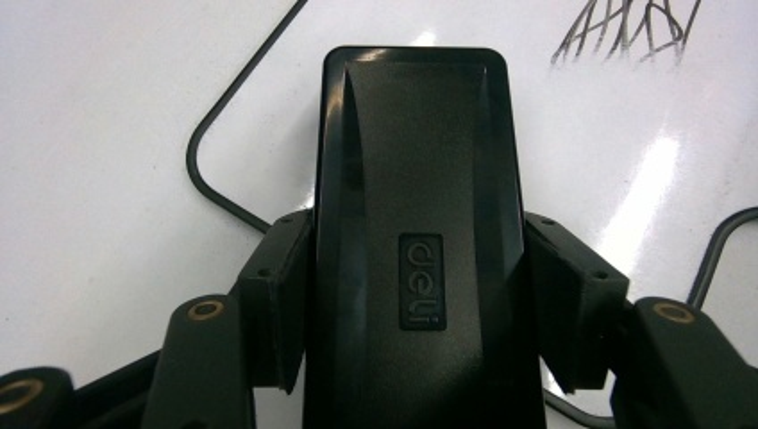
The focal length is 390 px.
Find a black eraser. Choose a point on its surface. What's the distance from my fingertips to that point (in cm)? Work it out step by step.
Where the fingertips would meet: at (414, 236), depth ≈ 11.2 cm
Black eraser: at (412, 242), depth ≈ 7.8 cm
Forward = object depth - fingertip depth = 7.8 - 11.2 = -3.4 cm
Right of the fingertips ≈ -0.4 cm
Down from the fingertips ≈ -0.1 cm
Straight-line distance = sqrt(forward^2 + right^2 + down^2) = sqrt((-3.4)^2 + (-0.4)^2 + (-0.1)^2) = 3.4 cm
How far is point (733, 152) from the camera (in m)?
0.12
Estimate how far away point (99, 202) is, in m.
0.13
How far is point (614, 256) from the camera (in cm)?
11.2
